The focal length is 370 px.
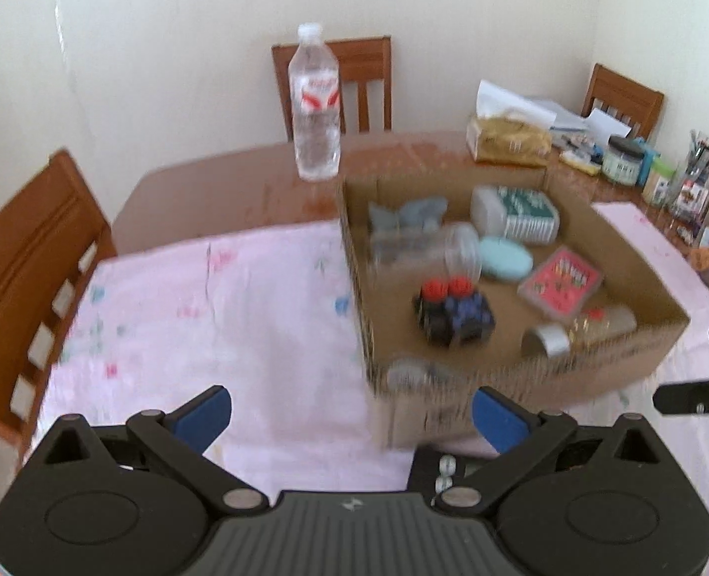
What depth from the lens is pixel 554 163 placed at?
55.7 cm

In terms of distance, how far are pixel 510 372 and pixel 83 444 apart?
7.31 inches

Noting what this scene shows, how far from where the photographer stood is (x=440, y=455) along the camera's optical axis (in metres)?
0.213

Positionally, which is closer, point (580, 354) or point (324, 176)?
point (580, 354)

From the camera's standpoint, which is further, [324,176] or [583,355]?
[324,176]

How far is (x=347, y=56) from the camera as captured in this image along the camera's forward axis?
3.373ft

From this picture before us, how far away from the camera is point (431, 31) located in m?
1.053

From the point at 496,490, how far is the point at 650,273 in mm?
286

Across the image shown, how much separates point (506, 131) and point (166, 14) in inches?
43.73

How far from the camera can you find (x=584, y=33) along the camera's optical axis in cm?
106.4

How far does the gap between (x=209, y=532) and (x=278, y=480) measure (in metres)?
0.181

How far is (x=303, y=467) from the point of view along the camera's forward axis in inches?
8.54

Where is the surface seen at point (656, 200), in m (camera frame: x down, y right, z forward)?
(-0.154, 0.509, 0.459)

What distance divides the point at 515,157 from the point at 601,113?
1031 mm

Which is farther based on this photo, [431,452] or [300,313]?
[300,313]

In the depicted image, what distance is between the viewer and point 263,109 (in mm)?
1149

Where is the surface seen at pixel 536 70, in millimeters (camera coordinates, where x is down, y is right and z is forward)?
(-889, 733, 1180)

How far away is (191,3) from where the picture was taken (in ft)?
2.749

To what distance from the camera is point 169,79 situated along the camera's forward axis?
996 millimetres

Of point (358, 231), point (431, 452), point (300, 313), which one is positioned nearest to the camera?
point (431, 452)

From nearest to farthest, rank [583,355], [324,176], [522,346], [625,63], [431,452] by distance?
[583,355] → [431,452] → [522,346] → [324,176] → [625,63]

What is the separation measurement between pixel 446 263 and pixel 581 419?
0.543 ft

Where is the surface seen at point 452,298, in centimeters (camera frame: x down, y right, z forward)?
(0.7, 7.1, 26.3)
